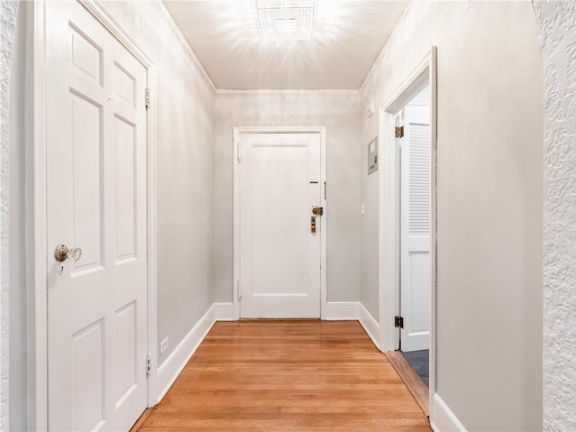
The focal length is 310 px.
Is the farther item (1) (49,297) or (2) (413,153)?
(2) (413,153)

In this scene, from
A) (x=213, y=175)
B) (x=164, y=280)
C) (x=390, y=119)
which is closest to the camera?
(x=164, y=280)

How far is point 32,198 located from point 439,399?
197 cm

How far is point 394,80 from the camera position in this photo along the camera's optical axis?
2.30m

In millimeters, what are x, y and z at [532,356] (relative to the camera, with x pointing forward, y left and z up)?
(1004, -787, -453)

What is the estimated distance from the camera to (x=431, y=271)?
168 cm

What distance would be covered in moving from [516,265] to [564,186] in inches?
25.6

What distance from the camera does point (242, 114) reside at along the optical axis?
3.34 metres

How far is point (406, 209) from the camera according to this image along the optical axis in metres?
2.59

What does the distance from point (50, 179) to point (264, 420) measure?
1.55 metres

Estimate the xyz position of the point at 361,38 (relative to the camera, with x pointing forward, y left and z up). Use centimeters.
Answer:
(236, -55, 134)

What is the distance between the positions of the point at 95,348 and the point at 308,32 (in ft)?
7.58

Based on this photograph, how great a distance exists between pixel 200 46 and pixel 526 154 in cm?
237

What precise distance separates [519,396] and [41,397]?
1582mm

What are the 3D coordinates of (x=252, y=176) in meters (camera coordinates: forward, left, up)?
(3.35, 0.38, 0.43)

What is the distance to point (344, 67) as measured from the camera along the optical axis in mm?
2818

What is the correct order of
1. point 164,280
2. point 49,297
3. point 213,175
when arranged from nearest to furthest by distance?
point 49,297
point 164,280
point 213,175

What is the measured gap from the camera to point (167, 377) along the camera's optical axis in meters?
2.00

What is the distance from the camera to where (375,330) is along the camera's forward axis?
273 centimetres

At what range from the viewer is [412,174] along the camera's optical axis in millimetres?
2622

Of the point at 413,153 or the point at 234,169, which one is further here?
the point at 234,169

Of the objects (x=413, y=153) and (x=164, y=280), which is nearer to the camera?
(x=164, y=280)

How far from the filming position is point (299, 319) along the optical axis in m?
3.33
